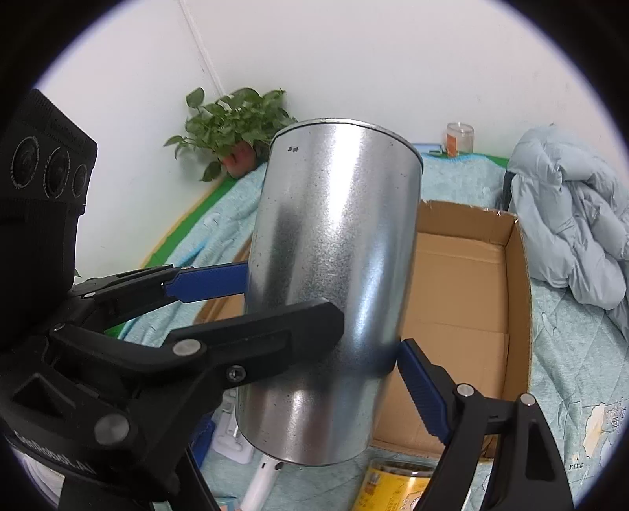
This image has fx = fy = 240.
Of the two, the potted plant at column 236, row 122 and point column 423, row 306, which is closest to the camera? Answer: point column 423, row 306
Is the separation between point column 301, row 277 and the camera under 20 cm? True or false? Answer: true
In this picture, how far from the camera is point column 418, row 288? Answer: approximately 33.8 cm
